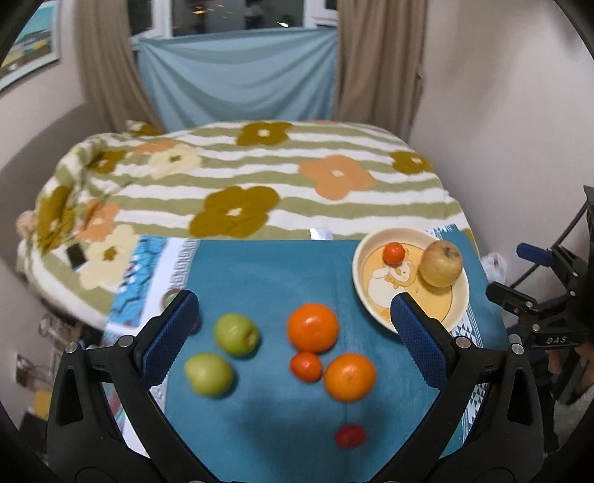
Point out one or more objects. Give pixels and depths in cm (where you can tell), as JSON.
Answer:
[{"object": "yellow apple", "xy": [441, 263], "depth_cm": 27.3}, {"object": "cream plate", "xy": [362, 286], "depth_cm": 30.3}, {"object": "small red fruit", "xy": [350, 436]}, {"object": "phone", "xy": [76, 255]}, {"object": "flowered striped blanket", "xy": [260, 178], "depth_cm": 80.8}, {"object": "blue cloth", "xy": [260, 275], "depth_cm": 33.8}]

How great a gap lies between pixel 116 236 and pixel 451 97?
5.220 ft

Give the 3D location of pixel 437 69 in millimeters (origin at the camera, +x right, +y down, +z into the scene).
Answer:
(782, -868, 848)

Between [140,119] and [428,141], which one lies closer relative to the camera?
[428,141]

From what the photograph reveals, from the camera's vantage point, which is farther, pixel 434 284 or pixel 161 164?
pixel 161 164

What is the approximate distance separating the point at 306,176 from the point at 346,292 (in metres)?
0.587

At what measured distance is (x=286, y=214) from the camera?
69.1cm

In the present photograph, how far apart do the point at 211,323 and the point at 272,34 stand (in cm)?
149.4

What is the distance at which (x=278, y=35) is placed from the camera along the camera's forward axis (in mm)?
1021

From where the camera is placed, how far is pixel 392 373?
0.752ft

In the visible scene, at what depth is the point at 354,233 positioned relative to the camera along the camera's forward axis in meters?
0.658

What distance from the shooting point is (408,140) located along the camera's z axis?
4.292 feet

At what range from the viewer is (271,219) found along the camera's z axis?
2.175 feet

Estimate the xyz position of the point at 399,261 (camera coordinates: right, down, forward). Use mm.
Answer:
(164, 54, 330)

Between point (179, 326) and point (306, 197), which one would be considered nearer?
point (179, 326)

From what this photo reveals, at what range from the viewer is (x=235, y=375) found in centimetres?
23.1

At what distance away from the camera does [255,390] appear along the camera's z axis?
219 millimetres

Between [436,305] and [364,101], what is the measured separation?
4.348 ft
